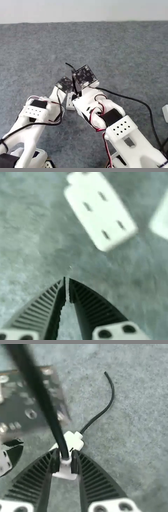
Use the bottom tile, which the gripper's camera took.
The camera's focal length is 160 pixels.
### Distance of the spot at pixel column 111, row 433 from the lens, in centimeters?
About 22.7 centimeters.

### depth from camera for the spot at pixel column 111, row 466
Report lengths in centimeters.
About 21.0 centimeters.

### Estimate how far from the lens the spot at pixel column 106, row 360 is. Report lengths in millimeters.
About 272 millimeters.

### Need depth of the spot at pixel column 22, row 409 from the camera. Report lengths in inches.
About 3.2 inches.

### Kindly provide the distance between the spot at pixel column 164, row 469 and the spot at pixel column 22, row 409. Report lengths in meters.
About 0.200 meters.

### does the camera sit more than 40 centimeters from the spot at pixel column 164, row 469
Nope.

